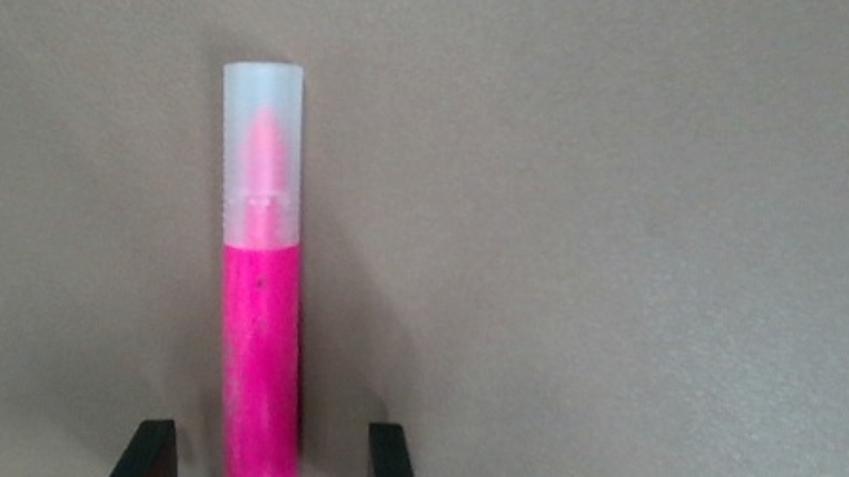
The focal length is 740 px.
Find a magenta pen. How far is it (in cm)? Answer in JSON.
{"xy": [258, 321], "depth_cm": 14.5}
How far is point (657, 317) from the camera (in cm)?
15.3
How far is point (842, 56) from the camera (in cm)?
14.5
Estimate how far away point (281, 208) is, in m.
0.144
